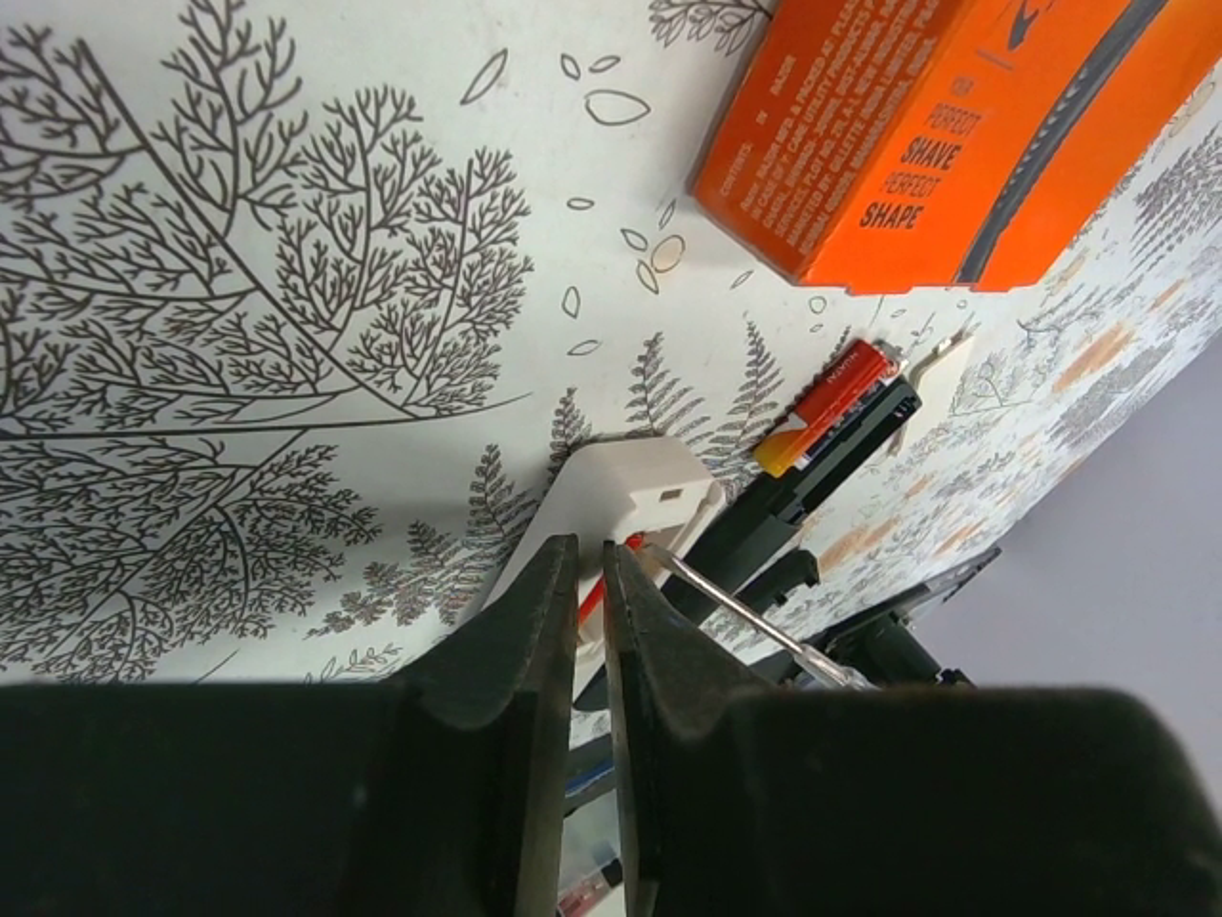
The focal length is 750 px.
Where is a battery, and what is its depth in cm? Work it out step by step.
Location: (863, 363)
Edge pixels: (762, 468), (887, 345)
Span in pixels = sqrt((887 - 762)^2 + (468 - 345)^2) = 175 px
True span: about 4.6 cm
Distance from the camera = focal length * true span / span in pixels = 750 * 4.6 / 175 = 19.7 cm
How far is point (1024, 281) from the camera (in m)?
0.165
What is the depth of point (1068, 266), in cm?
25.9
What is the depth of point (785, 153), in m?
0.104
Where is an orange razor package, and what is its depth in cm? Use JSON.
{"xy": [905, 144], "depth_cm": 9.9}
